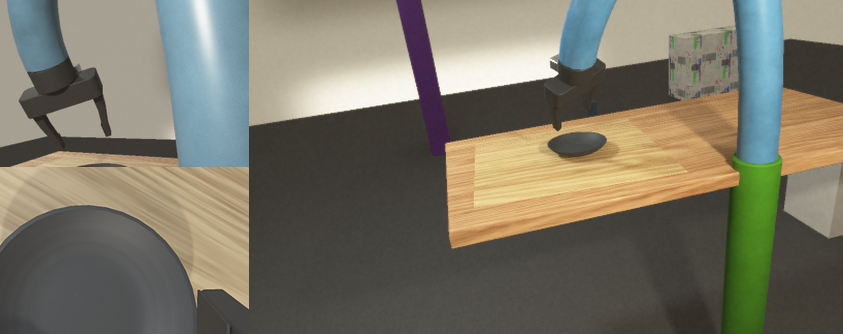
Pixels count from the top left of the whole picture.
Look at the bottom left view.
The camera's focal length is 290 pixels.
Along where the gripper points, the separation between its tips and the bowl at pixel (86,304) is 80 millimeters.
